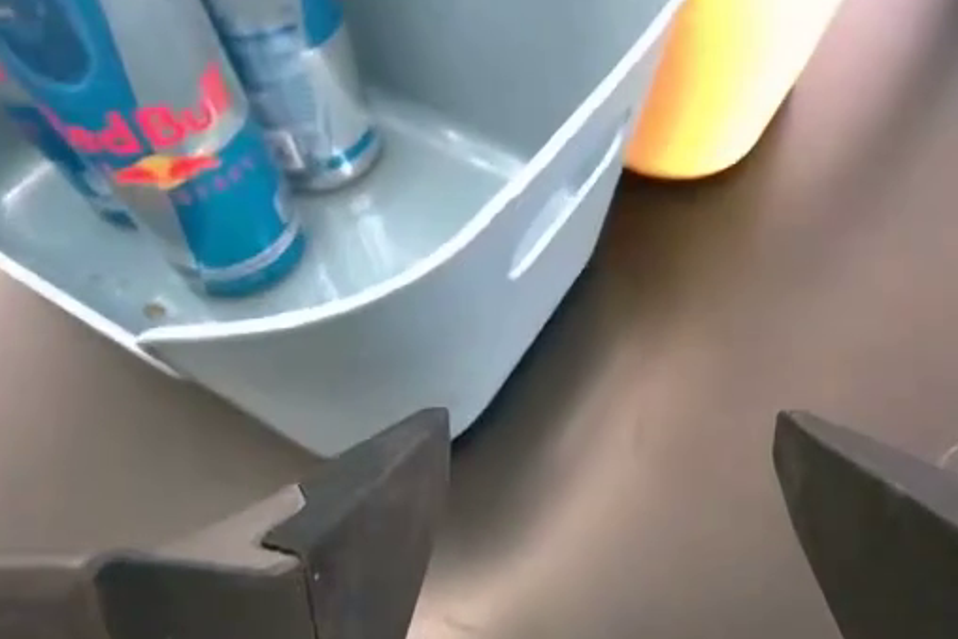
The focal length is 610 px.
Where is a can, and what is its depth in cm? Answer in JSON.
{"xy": [108, 51], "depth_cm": 16.3}
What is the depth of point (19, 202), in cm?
26.9
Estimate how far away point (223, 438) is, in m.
0.214
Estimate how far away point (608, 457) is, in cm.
21.4
